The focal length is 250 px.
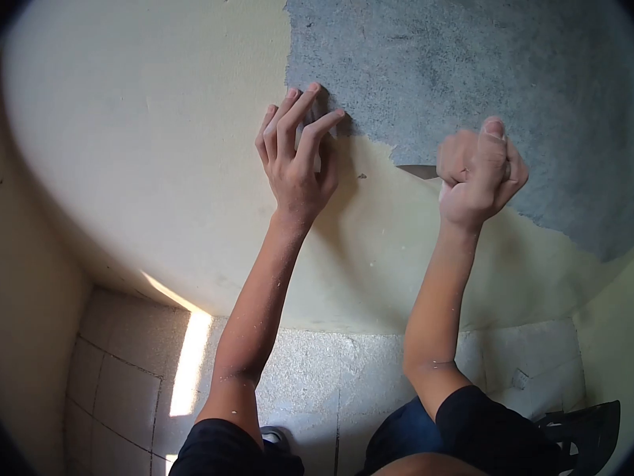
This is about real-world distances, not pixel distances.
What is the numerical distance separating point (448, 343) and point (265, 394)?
0.624m

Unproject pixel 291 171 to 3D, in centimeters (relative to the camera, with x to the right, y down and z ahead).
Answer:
(-2.9, -7.3, 26.1)

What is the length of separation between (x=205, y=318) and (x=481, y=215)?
892 mm

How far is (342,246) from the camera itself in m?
0.451

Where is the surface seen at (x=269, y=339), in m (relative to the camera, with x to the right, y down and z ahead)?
(-0.070, 0.147, 0.330)

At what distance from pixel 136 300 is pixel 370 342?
0.970 m

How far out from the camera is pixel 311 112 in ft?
0.860

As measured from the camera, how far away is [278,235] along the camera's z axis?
1.087 ft

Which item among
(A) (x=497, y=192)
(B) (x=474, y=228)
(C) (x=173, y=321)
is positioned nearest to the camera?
(A) (x=497, y=192)

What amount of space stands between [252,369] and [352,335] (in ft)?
1.874

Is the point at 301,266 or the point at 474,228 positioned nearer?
the point at 474,228

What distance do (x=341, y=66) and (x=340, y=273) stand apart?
15.79 inches

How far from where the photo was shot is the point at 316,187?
28.3 cm

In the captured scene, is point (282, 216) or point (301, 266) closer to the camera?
point (282, 216)

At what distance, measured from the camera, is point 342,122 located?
0.882ft

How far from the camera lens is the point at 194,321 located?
2.593 feet

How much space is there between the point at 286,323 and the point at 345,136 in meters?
0.692

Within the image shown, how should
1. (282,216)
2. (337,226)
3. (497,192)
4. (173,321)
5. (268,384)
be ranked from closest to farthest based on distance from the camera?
(497,192) < (282,216) < (337,226) < (268,384) < (173,321)

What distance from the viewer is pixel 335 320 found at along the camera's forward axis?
0.735 m

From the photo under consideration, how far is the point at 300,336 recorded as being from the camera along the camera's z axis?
80.8 cm

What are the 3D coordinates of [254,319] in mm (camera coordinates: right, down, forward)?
(-87, 111, 317)

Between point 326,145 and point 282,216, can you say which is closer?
point 326,145

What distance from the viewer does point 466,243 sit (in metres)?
0.212
